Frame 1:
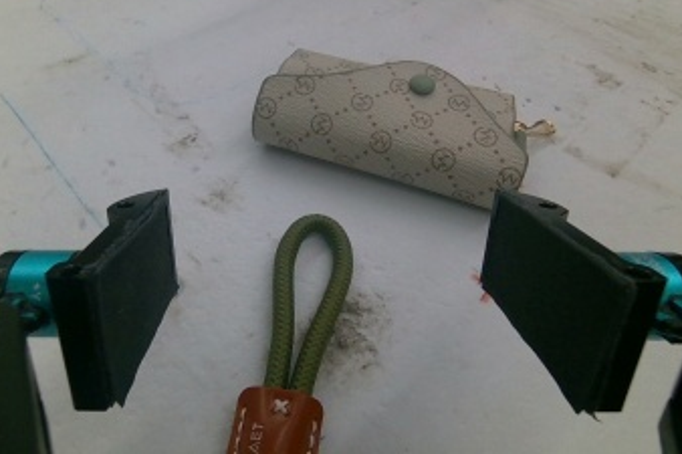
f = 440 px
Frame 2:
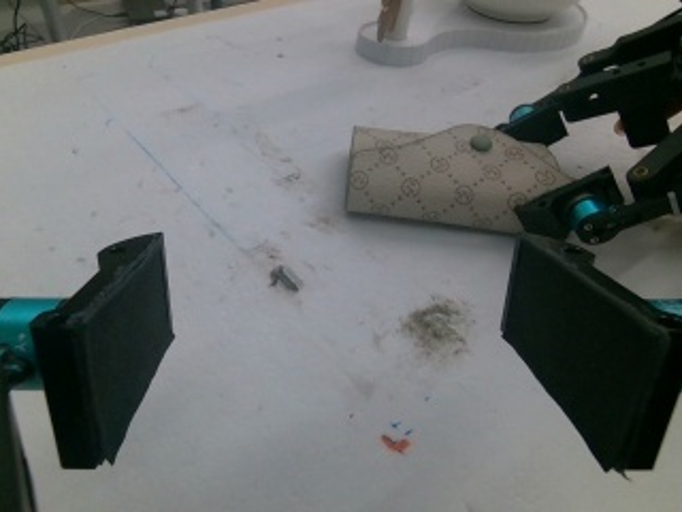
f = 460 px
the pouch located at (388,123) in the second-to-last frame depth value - 17.2 centimetres.
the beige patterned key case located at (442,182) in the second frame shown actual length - 9.6 centimetres.
